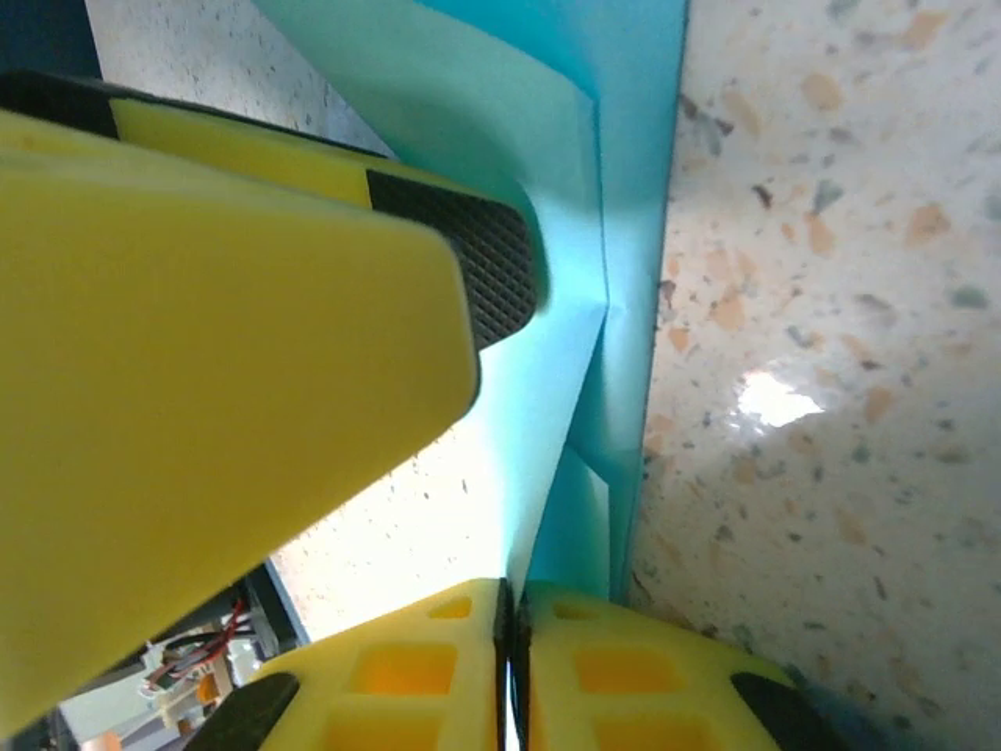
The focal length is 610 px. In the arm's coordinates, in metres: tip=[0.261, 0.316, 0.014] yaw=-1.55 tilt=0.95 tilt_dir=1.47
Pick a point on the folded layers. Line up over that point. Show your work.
Folded layers: at (626, 235)
Where the gripper would land: (554, 587)
Offset right in the image ≈ 0.015 m
Offset up in the image ≈ 0.057 m
Image right, in the arm's axes = (cos(yaw), sin(yaw)) = (cos(-1.55), sin(-1.55)) = (0.021, -1.000)
Image up, in the arm's axes = (-sin(yaw), cos(yaw)) = (1.000, 0.021)
Move = offset right * image right + offset up * image up = 0.015 * (0.021, -1.000) + 0.057 * (1.000, 0.021) = (0.057, -0.014) m
Target = tip + move = (0.261, 0.316) + (0.057, -0.014) = (0.318, 0.302) m
Distance to move = sqrt(0.057^2 + (-0.014)^2) = 0.059 m
Already lined up (within 0.02 m)? 0.059 >= 0.02, so no
